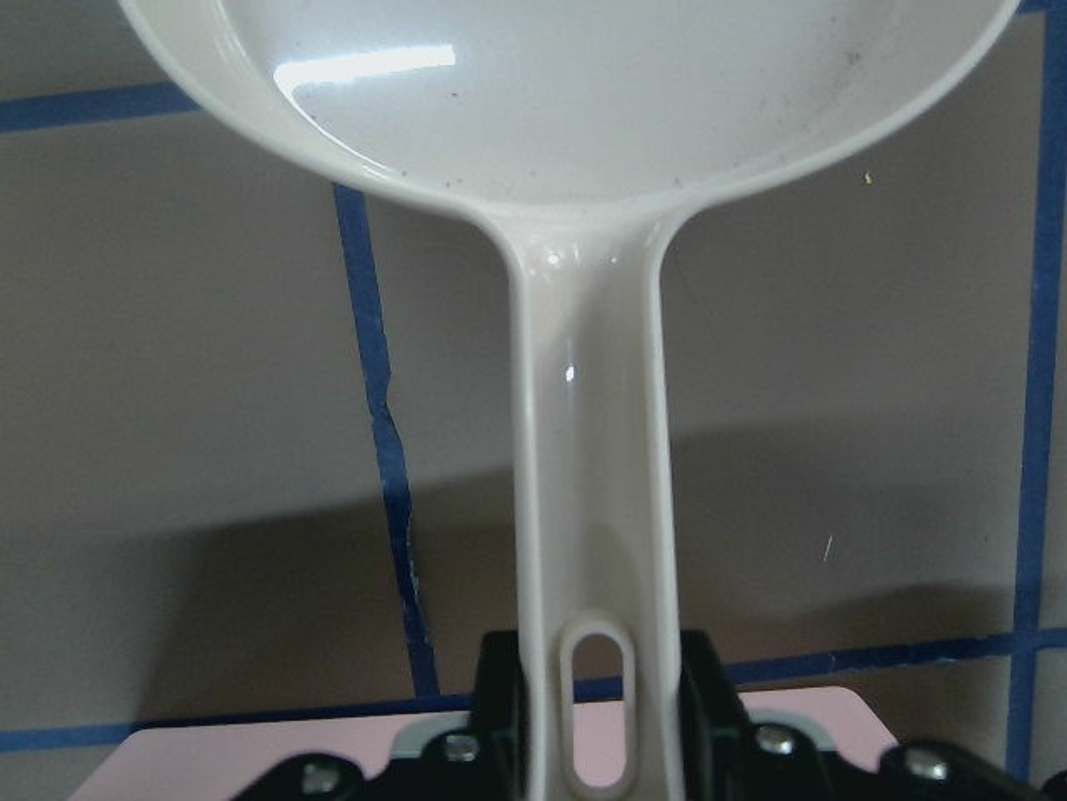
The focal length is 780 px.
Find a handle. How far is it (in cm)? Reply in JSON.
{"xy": [594, 526], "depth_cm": 15.5}
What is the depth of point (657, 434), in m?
0.150
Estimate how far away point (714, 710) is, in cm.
11.7
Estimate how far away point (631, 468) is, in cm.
15.4
